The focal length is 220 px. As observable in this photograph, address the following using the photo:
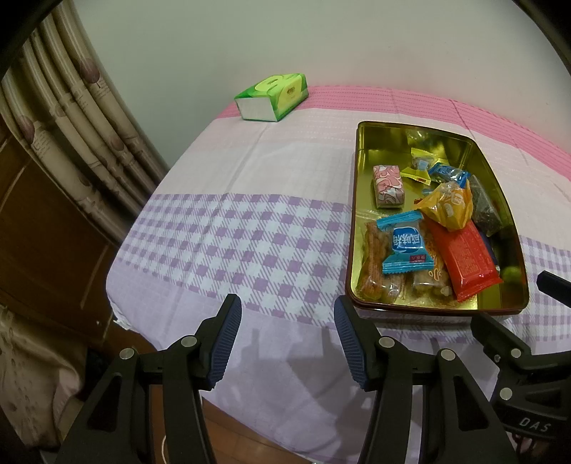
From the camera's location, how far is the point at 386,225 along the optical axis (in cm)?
17.7

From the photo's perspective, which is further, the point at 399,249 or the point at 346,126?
the point at 346,126

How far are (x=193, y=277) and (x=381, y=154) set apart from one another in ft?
0.95

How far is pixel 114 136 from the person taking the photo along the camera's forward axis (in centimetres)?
59.9

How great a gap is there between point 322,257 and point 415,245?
0.299 ft

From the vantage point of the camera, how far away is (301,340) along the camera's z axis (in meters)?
0.17

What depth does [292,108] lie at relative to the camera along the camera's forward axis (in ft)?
1.27

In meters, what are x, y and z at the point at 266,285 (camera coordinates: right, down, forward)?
(-0.019, 0.042, 0.208)

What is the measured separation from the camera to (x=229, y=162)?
12.97 inches

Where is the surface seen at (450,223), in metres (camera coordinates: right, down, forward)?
(0.131, -0.015, 0.140)

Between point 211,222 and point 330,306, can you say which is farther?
point 211,222

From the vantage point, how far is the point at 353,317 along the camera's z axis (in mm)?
92

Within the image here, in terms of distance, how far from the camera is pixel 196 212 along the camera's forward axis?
0.29 meters

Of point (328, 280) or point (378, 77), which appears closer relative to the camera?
point (328, 280)

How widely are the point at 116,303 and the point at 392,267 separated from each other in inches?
13.83

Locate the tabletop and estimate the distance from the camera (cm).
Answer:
(250, 214), 25.8 cm

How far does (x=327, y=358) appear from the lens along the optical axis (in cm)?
16.2

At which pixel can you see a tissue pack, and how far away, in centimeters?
(273, 96), 33.3 centimeters

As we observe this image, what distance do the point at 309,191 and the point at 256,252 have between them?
3.83 inches
